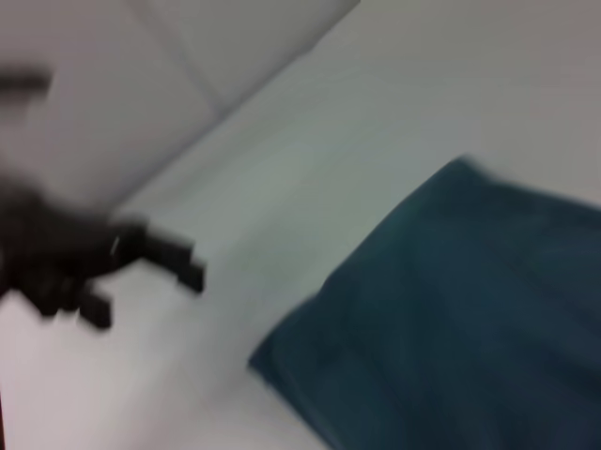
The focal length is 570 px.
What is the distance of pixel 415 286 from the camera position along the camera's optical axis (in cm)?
40.3

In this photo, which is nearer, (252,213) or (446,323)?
(446,323)

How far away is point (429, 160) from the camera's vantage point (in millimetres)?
497

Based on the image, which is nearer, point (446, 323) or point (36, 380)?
point (446, 323)

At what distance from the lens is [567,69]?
490mm

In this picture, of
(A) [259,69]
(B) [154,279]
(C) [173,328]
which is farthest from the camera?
(A) [259,69]

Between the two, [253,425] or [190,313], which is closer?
[253,425]

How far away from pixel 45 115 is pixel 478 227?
0.558 m

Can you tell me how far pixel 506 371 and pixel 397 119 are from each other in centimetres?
31.2

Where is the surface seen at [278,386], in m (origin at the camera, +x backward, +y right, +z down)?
(-0.400, -0.020, 0.112)

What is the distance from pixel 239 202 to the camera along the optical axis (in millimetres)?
614

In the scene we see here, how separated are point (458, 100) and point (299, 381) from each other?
308 millimetres

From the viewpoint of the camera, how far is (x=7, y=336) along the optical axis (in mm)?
662

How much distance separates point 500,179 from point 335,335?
17.3 centimetres

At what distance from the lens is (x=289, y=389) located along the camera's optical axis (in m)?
0.394

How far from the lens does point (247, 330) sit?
0.460 meters

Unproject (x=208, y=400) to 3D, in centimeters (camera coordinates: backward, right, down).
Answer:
(-42.5, -7.3, 13.0)

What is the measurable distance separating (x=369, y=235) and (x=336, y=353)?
111 mm

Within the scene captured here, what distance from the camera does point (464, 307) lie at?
0.370m

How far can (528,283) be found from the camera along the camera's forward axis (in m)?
0.360

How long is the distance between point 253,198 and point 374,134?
144 mm

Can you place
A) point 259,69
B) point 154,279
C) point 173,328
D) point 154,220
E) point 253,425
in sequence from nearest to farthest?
point 253,425 → point 173,328 → point 154,279 → point 154,220 → point 259,69

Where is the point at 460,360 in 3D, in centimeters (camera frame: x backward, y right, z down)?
(-34.4, 9.3, 8.1)
